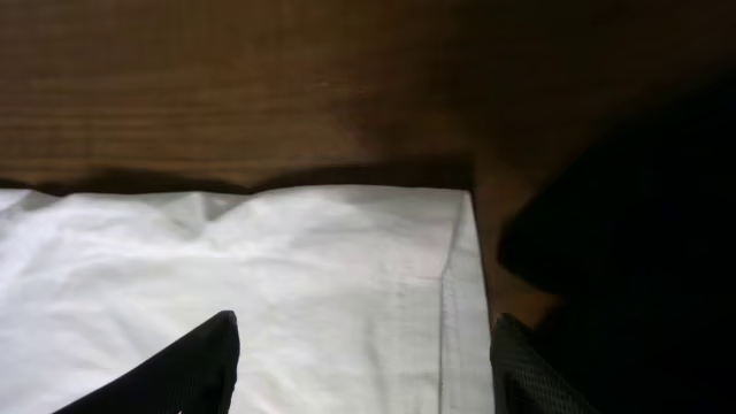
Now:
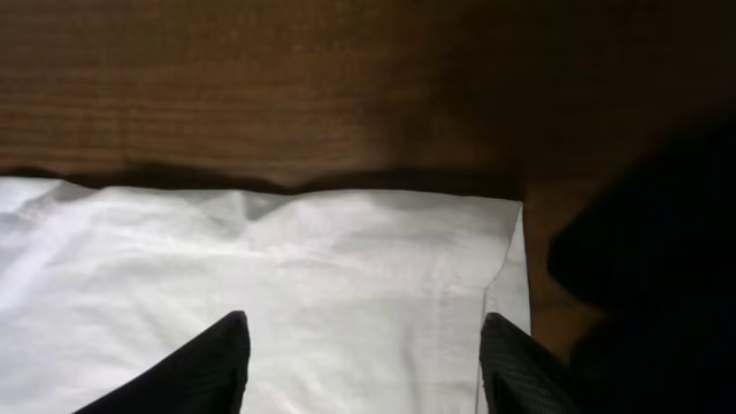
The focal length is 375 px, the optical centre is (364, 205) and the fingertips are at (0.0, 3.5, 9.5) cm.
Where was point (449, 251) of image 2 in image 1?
[400, 243]
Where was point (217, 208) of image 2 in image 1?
[178, 210]
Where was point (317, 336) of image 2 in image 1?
[284, 332]
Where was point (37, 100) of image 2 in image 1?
[4, 112]
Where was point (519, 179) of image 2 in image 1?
[473, 168]
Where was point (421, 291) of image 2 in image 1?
[378, 283]
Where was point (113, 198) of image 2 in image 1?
[76, 205]
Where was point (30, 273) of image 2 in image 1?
[5, 282]
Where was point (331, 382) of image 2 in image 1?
[300, 377]
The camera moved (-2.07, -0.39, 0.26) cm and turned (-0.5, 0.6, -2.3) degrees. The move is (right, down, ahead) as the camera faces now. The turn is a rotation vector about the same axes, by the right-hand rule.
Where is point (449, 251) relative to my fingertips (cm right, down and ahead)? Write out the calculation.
Match in image 1: (400, 243)
Lens distortion: small
Without the rotation = (400, 243) rotated by (0.5, -0.6, 2.3) degrees = (395, 241)
Disparity in x = 395 − 449 = -54 px
Pixels from centre = 395 − 364 = 31 px
Depth = (focal length × move right − pixels from centre × move ahead) ÷ disparity = (375 × (-2.07) − 31 × 0.26) ÷ (-54) = (-776.25 − 8.06) ÷ (-54) = -784.31 ÷ (-54) = 14.5 cm
Right of the camera = (x − centre x) × depth ÷ focal length = (449 − 364) × 14.5 ÷ 375 = 3.3 cm
Down from the camera = (y − centre y) × depth ÷ focal length = (251 − 205) × 14.5 ÷ 375 = 1.8 cm
Offset = (right, down, depth) − fingertips = (3.3, 1.8, 14.5) − (0.0, 3.5, 9.5) = (3.3, -1.7, 5.0) cm
If I closed now, would that point be between the fingertips? no
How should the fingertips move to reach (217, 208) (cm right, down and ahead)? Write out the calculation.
Match in image 1: (178, 210)
Lens distortion: small
Without the rotation = (178, 210) rotated by (0.5, -0.6, 2.3) degrees = (173, 199)
Disparity in x = 173 − 217 = -44 px
Pixels from centre = 173 − 364 = -191 px
Depth = (focal length × move right − pixels from centre × move ahead) ÷ disparity = (375 × (-2.07) − (-191) × 0.26) ÷ (-44) = (-776.25 − (-49.66)) ÷ (-44) = -726.59 ÷ (-44) = 16.5 cm
Right of the camera = (x − centre x) × depth ÷ focal length = (217 − 364) × 16.5 ÷ 375 = -6.5 cm
Down from the camera = (y − centre y) × depth ÷ focal length = (208 − 205) × 16.5 ÷ 375 = 0.1 cm
Offset = (right, down, depth) − fingertips = (-6.5, 0.1, 16.5) − (0.0, 3.5, 9.5) = (-6.5, -3.4, 7.0) cm
If I closed now, would that point be between the fingertips? no
